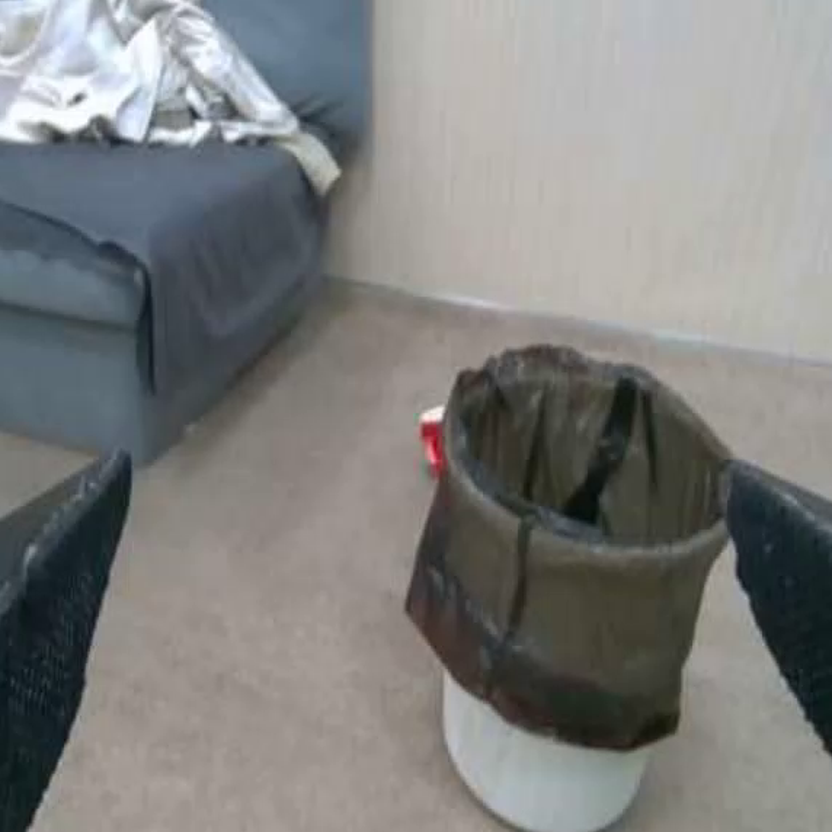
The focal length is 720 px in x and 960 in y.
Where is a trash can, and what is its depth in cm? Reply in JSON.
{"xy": [573, 538], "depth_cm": 50.5}
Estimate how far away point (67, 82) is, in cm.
119.6
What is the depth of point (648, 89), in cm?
137.9
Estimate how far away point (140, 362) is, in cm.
92.7
